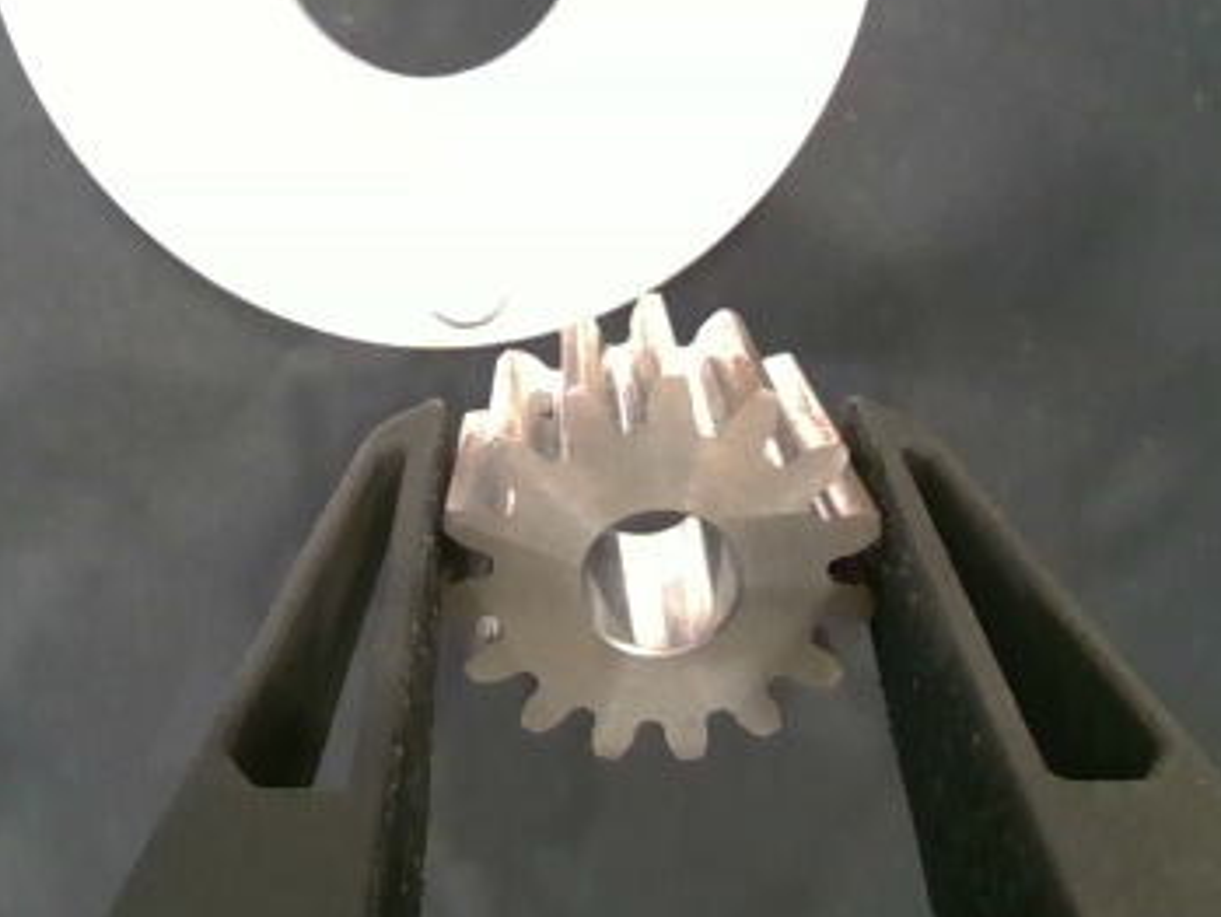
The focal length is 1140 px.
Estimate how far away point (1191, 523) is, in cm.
21.0
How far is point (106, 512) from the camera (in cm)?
22.1
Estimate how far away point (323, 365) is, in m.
0.208
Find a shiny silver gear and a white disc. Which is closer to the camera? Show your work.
Shiny silver gear: at (655, 502), depth ≈ 10.4 cm
White disc: at (463, 208), depth ≈ 19.0 cm
Depths: 10.4 < 19.0
Answer: shiny silver gear
